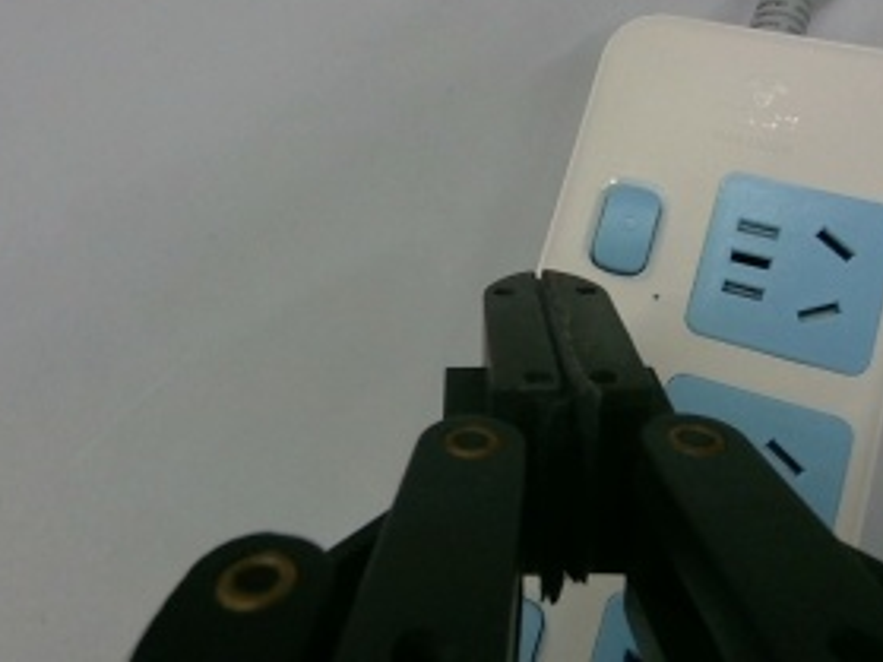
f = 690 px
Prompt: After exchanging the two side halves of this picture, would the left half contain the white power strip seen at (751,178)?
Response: Yes.

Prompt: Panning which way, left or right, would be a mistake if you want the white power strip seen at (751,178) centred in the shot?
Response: Left.

